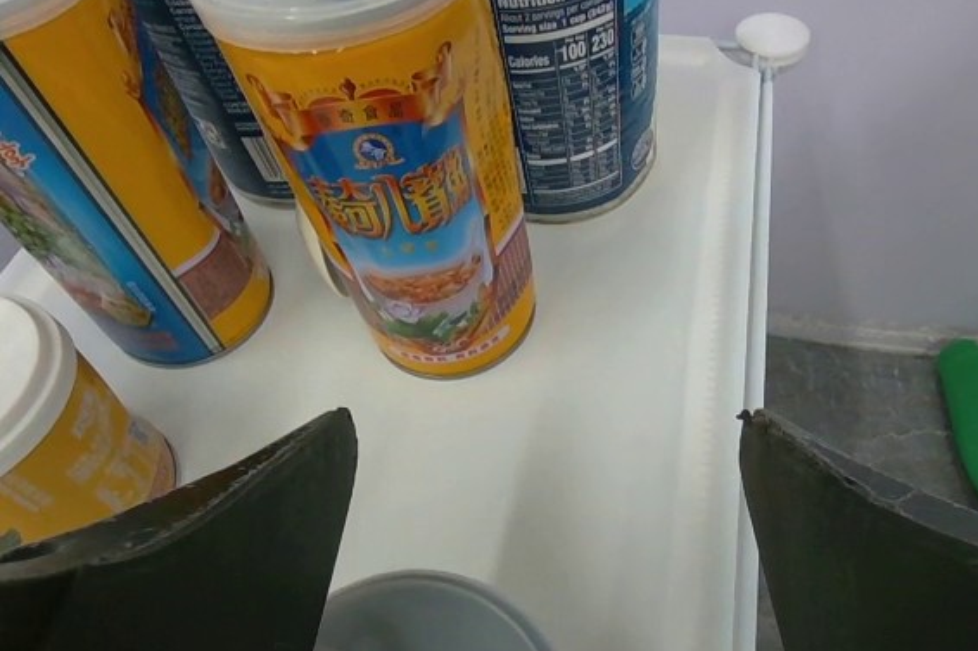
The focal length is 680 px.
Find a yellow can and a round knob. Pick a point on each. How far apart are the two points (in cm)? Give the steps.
Yellow can: pixel (358, 42), depth ~ 13.9 cm
Round knob: pixel (773, 37), depth ~ 32.6 cm
Offset across the image ~ 17.3 cm
Depth offset = 32.6 - 13.9 = 18.7 cm
Straight-line distance = sqrt(offset across the image**2 + depth offset**2) = sqrt(17.3**2 + 18.7**2) = 25.5 cm
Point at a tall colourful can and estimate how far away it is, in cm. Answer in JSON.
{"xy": [116, 197], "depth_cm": 18.7}
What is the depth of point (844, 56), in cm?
39.4
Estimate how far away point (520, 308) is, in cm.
24.0
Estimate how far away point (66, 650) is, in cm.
6.4
